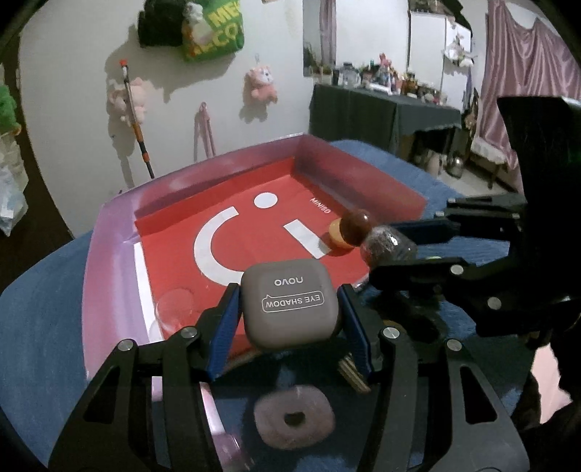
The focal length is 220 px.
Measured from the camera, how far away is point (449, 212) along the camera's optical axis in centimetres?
12.8

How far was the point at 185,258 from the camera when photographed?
23.5 centimetres

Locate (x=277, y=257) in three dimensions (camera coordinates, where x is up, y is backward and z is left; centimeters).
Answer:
(-2.7, -23.6, 1.1)

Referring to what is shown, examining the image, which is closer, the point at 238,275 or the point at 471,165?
the point at 238,275

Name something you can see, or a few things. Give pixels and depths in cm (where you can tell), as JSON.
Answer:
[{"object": "red floor", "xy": [168, 254], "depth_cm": 23.9}, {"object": "taupe eye shadow case", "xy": [291, 303], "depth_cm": 10.2}, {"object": "pink round case", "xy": [294, 417], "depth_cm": 10.4}, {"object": "clear small cup", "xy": [174, 308]}]

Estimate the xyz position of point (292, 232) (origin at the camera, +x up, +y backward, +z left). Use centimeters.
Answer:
(-0.1, -26.3, -0.5)

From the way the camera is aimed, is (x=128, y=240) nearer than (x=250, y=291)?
No

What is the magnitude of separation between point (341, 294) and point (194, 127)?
1.294m

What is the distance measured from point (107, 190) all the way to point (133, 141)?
1.070 ft

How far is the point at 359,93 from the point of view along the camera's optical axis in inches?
41.28

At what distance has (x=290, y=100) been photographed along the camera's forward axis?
1314mm

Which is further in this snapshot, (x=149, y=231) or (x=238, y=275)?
(x=149, y=231)

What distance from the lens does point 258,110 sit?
1245mm

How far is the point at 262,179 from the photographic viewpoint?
0.325 meters

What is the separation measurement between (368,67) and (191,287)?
184.7cm

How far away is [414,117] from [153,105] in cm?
144.4

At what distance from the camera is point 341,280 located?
0.210 metres

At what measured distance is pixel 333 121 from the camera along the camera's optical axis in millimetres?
1325
